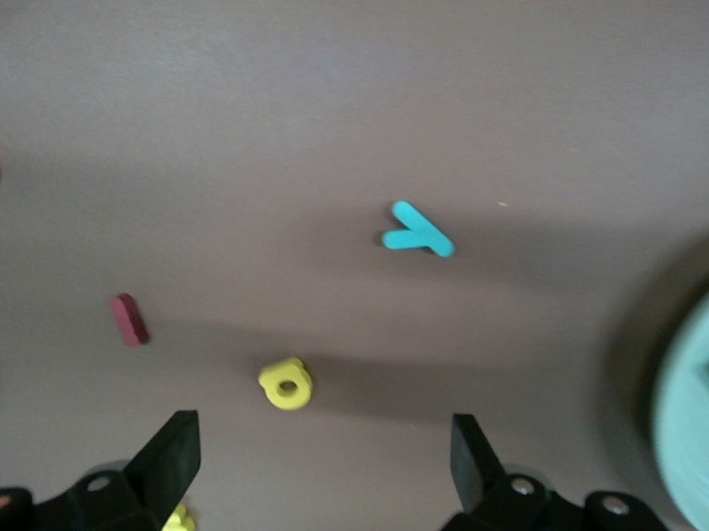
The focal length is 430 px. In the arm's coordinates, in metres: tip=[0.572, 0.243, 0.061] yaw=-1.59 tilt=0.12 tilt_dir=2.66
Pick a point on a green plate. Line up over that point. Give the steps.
Green plate: at (686, 430)
Spot straight below the gripper: (342, 349)
Offset right in the picture ≈ 0.181 m
Offset up in the picture ≈ -0.040 m
Picture right, in the arm's axes = (cos(yaw), sin(yaw)) = (cos(-1.59), sin(-1.59)) = (-0.019, -1.000)
Picture up, in the arm's axes = (-sin(yaw), cos(yaw)) = (1.000, -0.019)
Move = offset right × picture right + offset up × picture up = 0.181 × (-0.019, -1.000) + (-0.040) × (1.000, -0.019) = (-0.043, -0.180) m
Goal = tip + move = (0.572, 0.243) + (-0.043, -0.180) = (0.529, 0.063) m
Distance to move = √((-0.043)² + (-0.180)²) = 0.185 m
Lined up before moving (within 0.02 m)? 0.185 ≥ 0.02, so no
